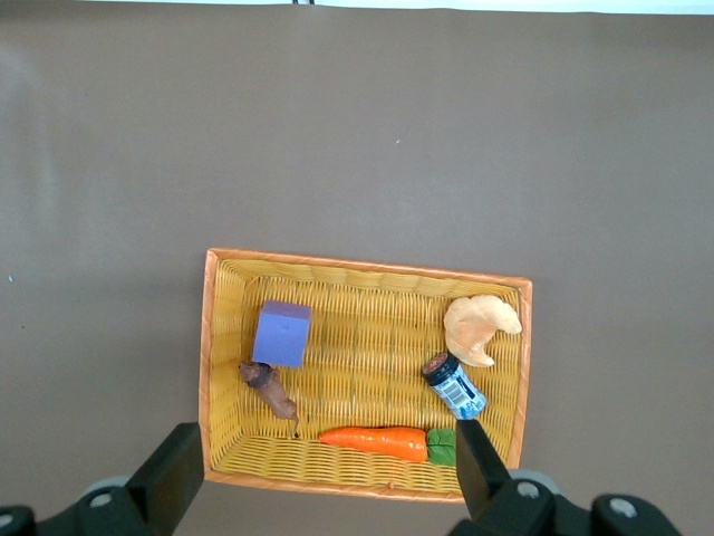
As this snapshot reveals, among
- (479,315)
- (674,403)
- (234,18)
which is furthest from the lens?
(674,403)

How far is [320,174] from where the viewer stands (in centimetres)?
57.1

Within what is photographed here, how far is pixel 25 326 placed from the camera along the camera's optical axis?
0.569 m

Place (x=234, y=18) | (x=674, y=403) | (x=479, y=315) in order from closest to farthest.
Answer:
(x=479, y=315) < (x=234, y=18) < (x=674, y=403)

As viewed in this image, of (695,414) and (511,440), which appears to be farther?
(695,414)

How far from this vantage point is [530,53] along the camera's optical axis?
572mm

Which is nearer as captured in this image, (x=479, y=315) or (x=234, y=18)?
(x=479, y=315)

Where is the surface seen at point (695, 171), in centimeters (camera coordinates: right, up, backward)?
(45.9, 13.4, -58.4)

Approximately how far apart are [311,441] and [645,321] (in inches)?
19.16

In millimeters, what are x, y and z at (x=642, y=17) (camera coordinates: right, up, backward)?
(378, 338, -573)

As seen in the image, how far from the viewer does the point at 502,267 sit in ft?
1.913

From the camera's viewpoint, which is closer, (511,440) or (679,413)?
(511,440)

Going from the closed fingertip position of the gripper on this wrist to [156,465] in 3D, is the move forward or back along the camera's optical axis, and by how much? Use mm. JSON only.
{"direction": "back", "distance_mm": 44}

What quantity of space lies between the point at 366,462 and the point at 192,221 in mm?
389

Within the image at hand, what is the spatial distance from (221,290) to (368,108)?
0.301 meters

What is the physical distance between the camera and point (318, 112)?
0.568 m

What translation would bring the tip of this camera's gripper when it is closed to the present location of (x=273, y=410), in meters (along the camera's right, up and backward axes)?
(-0.094, -0.112, -0.363)

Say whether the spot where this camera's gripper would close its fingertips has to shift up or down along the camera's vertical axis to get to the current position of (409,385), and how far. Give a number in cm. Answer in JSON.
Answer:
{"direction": "down", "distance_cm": 9.6}

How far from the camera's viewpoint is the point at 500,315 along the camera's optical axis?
0.518 meters

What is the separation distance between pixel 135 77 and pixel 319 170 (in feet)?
0.881

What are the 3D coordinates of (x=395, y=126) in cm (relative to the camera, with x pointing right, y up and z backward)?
(4.8, 18.9, -57.1)

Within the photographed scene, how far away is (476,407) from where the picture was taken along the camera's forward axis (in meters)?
0.541

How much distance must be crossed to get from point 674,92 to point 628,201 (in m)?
0.159

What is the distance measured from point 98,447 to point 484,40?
2.470ft

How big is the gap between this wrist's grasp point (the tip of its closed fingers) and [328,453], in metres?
0.441

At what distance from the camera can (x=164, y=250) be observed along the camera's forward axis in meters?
0.570

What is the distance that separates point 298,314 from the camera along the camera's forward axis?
0.526 m
